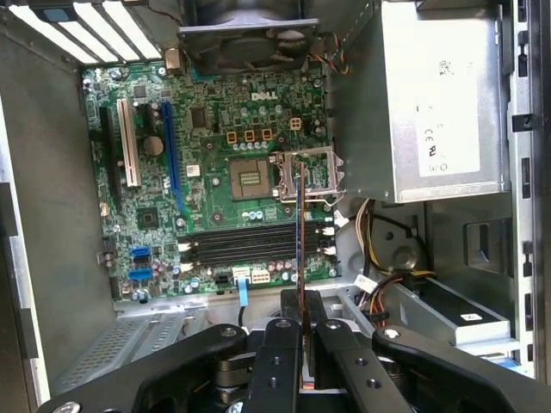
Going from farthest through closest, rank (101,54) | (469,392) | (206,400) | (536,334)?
(101,54)
(536,334)
(206,400)
(469,392)

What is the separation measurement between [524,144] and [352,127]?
12.9 centimetres

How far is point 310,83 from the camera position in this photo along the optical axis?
13.96 inches

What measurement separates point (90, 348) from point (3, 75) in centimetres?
23.1

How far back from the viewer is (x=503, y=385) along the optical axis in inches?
3.10

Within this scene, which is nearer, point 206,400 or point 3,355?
point 206,400

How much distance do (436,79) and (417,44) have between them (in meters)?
0.026

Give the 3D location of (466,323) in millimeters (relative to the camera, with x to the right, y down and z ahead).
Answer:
(137, 81, 242)

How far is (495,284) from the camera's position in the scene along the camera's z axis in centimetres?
25.5

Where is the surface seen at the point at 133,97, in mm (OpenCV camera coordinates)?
(-144, -115, 343)

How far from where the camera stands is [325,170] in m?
0.364

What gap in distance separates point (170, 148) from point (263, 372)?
29.6 centimetres

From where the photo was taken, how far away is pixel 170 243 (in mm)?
360

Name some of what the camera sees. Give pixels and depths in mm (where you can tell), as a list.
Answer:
- motherboard (215, 128): 345 mm
- narrow strip (300, 224)

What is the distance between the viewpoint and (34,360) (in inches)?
8.24

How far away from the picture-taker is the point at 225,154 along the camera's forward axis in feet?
1.166

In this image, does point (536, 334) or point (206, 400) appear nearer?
point (206, 400)

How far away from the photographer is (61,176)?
0.969 feet
